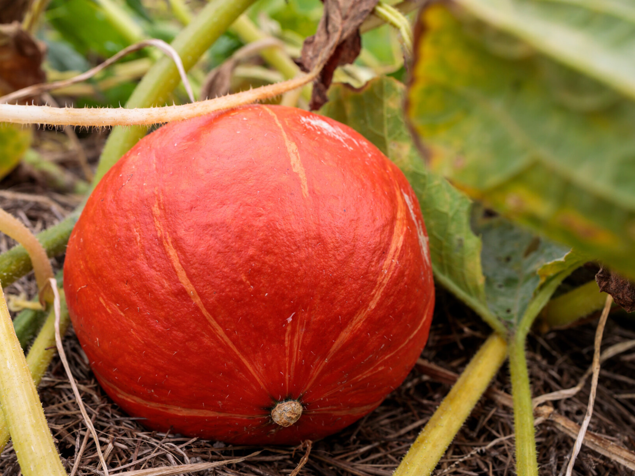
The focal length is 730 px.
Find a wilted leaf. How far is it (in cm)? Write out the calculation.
Position in the image: (451, 214)
Endpoints: (345, 85), (526, 306)
Span in the image = sqrt((526 - 345)**2 + (306 - 85)**2) = 286 px
Physical span ~ 18.4 cm
Depth = focal length * physical span / span in the image = 730 * 18.4 / 286 = 47.0 cm
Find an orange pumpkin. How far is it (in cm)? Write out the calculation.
Position in the image: (251, 277)
Endpoints: (68, 292), (429, 265)
Span in the image = sqrt((429 - 68)**2 + (292 - 265)**2) = 362 px
Physical span ~ 17.7 cm
Depth = focal length * physical span / span in the image = 730 * 17.7 / 362 = 35.7 cm
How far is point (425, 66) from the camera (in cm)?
25.8
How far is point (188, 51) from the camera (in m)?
0.486
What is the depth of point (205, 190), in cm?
35.1
